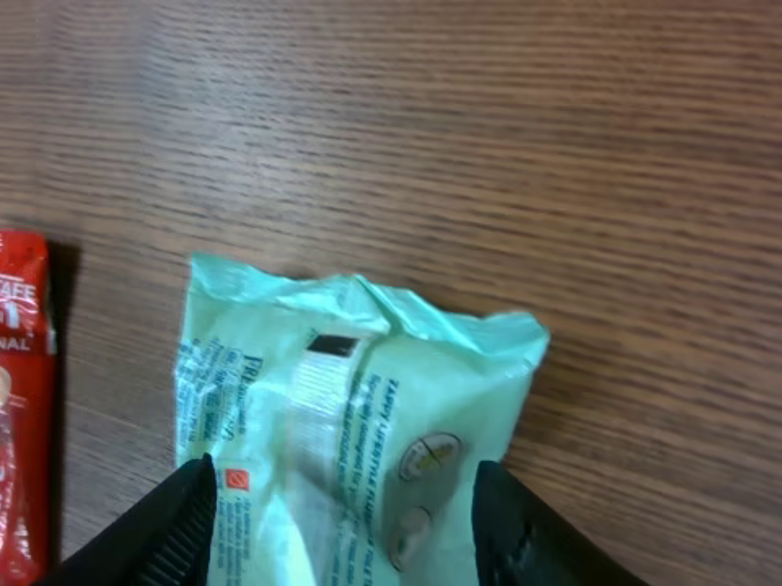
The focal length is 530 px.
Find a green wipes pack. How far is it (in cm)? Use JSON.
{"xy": [351, 389], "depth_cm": 9.7}
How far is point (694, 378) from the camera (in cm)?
11.0
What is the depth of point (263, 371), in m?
0.105
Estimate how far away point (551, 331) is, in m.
0.120
